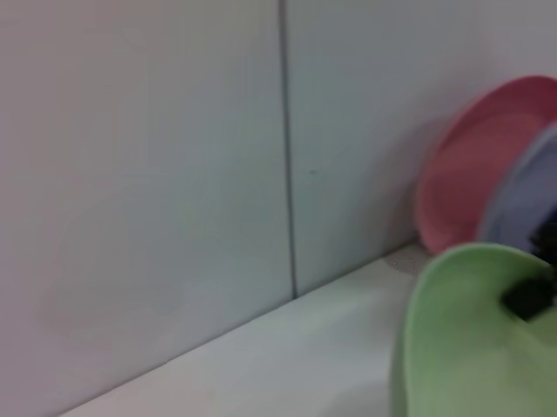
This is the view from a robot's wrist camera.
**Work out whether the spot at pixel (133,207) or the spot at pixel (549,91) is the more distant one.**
The spot at pixel (549,91)

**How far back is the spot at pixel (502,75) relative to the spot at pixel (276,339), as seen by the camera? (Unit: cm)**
7.4 centimetres

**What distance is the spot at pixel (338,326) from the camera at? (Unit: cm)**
49.7 centimetres

